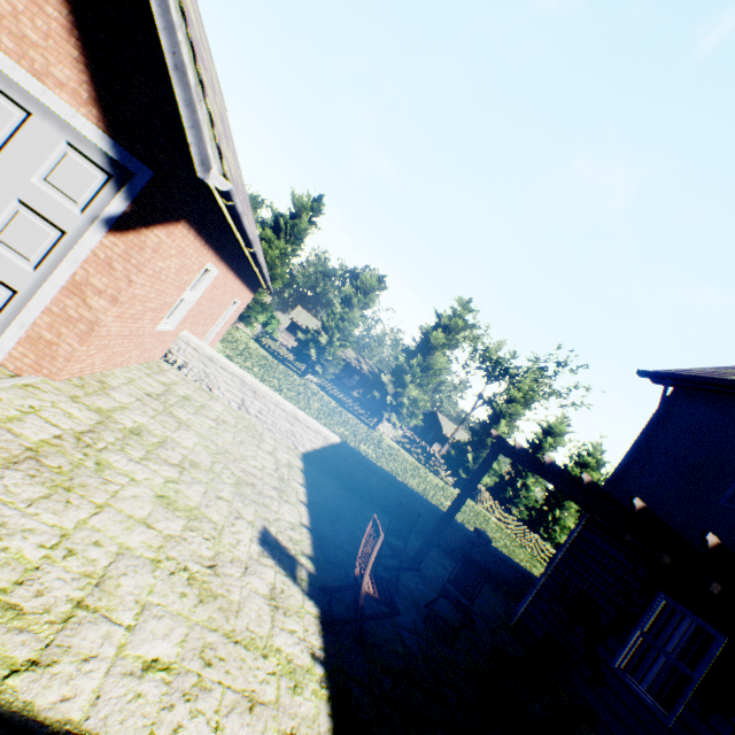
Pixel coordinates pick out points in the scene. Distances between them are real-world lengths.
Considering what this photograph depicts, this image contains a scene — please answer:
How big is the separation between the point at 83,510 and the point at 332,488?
5.74m

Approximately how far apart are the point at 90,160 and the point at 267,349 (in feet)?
88.9

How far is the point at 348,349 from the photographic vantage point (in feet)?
189

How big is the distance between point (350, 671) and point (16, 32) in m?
7.86

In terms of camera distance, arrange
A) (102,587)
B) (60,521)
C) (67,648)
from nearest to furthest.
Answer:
1. (67,648)
2. (102,587)
3. (60,521)

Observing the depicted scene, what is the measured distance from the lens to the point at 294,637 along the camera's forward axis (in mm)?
3480

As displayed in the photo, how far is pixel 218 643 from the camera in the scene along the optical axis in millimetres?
2881

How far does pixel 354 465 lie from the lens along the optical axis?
382 inches

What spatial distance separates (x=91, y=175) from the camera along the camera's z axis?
4555mm

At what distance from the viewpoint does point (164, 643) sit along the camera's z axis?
2592mm

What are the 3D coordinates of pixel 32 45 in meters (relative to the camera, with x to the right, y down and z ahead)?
(-3.89, -3.74, 4.27)

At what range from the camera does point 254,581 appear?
150 inches

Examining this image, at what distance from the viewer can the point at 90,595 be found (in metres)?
2.54

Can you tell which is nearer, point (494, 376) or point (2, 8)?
point (2, 8)

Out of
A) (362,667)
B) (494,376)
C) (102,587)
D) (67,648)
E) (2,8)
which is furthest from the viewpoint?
(494,376)

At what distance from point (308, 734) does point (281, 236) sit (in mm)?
29177

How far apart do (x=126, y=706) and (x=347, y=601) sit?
2.96 metres

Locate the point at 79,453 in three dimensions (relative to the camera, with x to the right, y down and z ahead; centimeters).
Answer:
(-295, 88, 377)

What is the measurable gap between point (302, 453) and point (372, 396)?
20.8m

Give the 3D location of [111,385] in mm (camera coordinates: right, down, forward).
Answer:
(-3911, 272, 5625)

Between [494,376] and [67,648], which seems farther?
[494,376]

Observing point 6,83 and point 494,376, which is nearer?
point 6,83

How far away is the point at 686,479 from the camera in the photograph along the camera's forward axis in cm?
736
